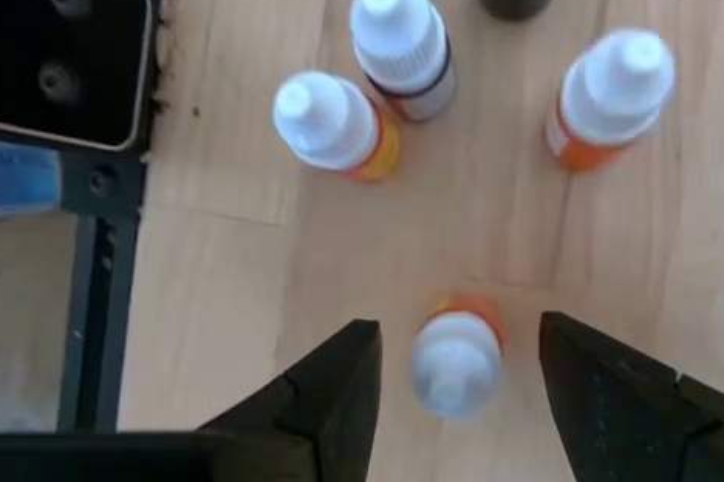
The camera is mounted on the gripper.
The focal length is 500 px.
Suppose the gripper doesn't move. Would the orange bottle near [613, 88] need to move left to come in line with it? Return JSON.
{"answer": true}

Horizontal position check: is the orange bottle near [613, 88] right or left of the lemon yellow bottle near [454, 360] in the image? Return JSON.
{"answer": "right"}

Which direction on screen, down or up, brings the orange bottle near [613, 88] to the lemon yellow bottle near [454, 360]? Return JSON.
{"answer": "down"}

